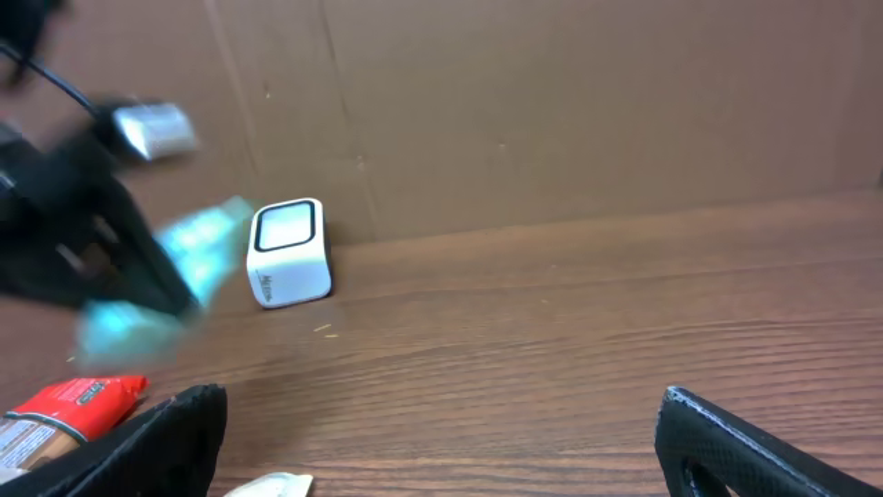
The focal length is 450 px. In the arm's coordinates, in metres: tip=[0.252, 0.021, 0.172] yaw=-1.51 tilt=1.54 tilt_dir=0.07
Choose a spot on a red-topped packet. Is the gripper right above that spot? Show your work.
Red-topped packet: pixel (77, 407)
Going straight down, the gripper lands: below the image
Gap right in the image ≈ -0.319 m
Gap up in the image ≈ 0.192 m
Image right, in the arm's axes = (cos(yaw), sin(yaw)) = (cos(-1.51), sin(-1.51)) = (0.061, -0.998)
Image up, in the arm's axes = (-sin(yaw), cos(yaw)) = (0.998, 0.061)
Move = gap right × image right + gap up × image up = -0.319 × (0.061, -0.998) + 0.192 × (0.998, 0.061) = (0.172, 0.330) m
Goal = tip + move = (0.252, 0.021) + (0.172, 0.330) = (0.424, 0.351) m
Distance to move = √(0.172² + 0.330²) = 0.372 m
Lined up (within 0.02 m)? 0.372 ≥ 0.02, so no
